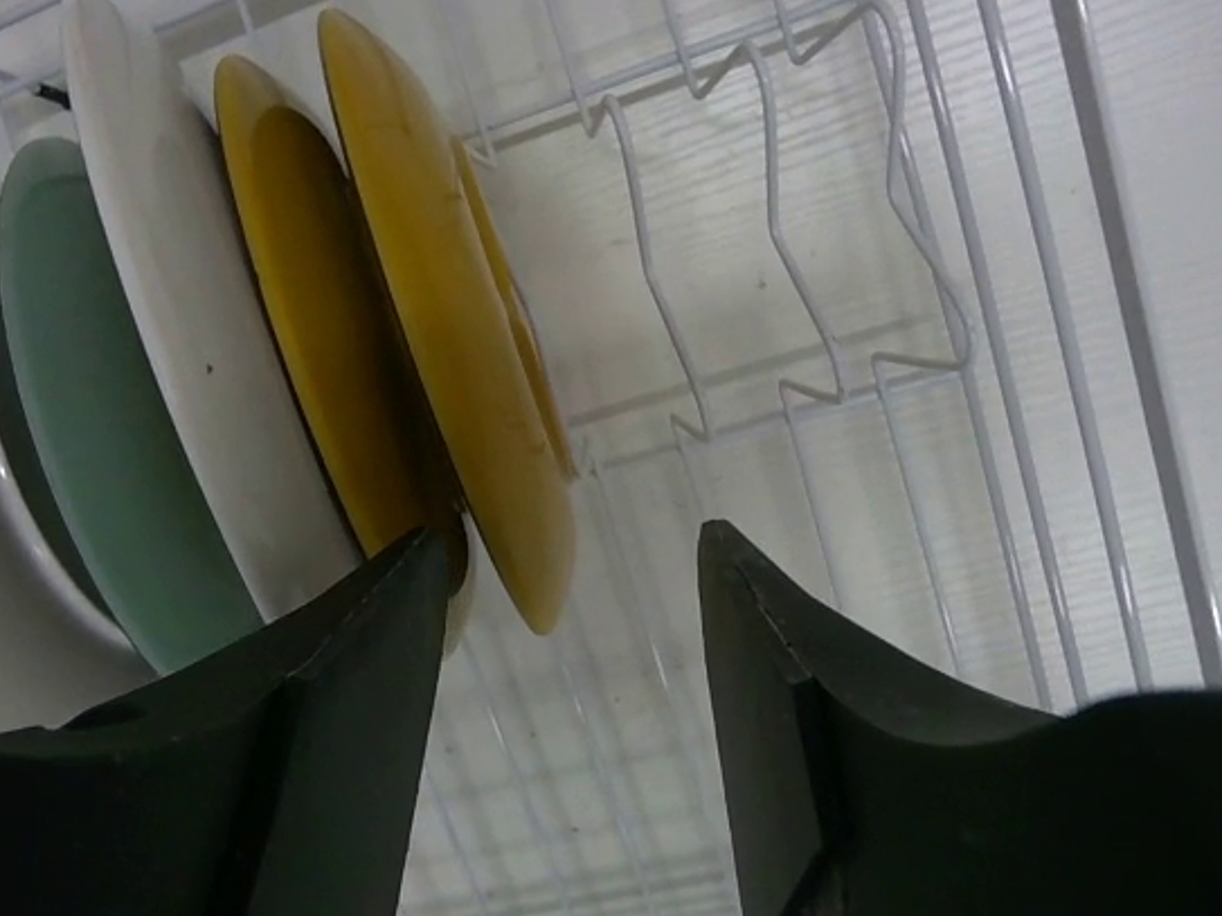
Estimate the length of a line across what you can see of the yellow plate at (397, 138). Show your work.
Physical size ≈ 12.7 cm
Edges: (351, 18), (558, 613)
Apparent size = √((558 - 351)² + (613 - 18)²) = 630 px
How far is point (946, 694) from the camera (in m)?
0.076
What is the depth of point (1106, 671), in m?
0.290
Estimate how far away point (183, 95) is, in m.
0.158
